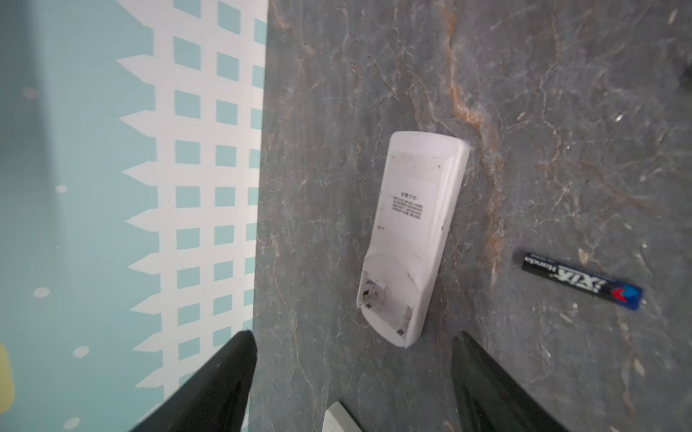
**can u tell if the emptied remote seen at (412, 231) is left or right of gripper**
Going by the photo, right.

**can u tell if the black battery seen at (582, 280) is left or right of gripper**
Going by the photo, right.

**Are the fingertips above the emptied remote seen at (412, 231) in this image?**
Nope.

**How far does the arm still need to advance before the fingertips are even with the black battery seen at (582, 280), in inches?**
About 1.0 inches along the axis.

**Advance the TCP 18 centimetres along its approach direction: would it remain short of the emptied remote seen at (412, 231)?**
nope

